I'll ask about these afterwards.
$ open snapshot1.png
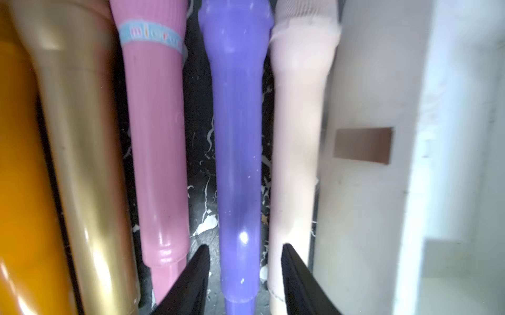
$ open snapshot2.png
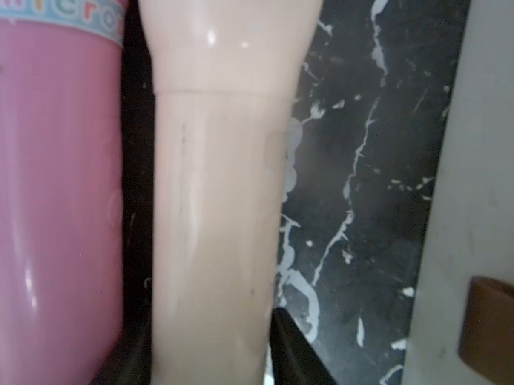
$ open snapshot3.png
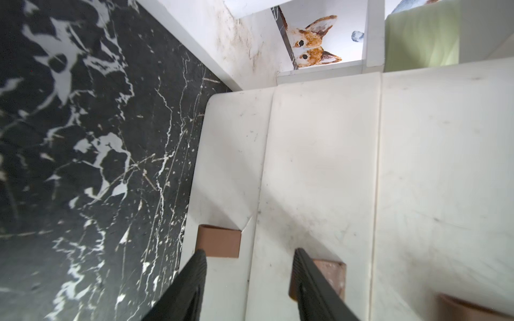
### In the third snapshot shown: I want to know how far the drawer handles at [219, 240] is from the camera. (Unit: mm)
Somewhere near 141 mm.

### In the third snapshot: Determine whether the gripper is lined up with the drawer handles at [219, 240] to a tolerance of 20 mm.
No.

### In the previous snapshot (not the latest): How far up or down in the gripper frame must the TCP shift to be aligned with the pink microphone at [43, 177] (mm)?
It's 55 mm up.

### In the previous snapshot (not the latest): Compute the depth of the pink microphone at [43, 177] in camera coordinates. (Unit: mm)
It's roughly 67 mm from the lens.

